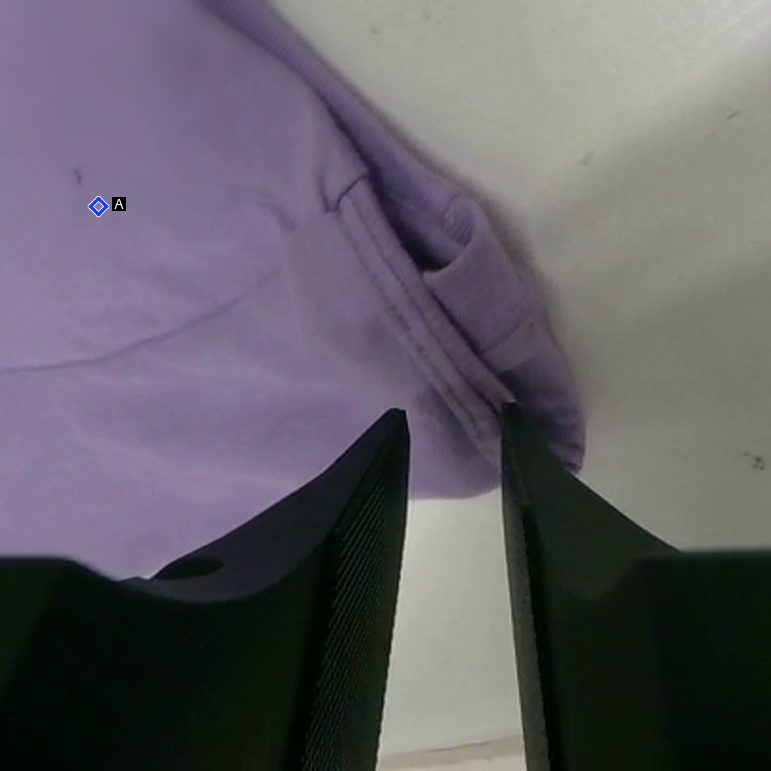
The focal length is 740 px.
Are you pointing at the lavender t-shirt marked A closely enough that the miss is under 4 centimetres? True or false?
False

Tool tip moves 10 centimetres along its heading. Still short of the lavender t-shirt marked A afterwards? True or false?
False

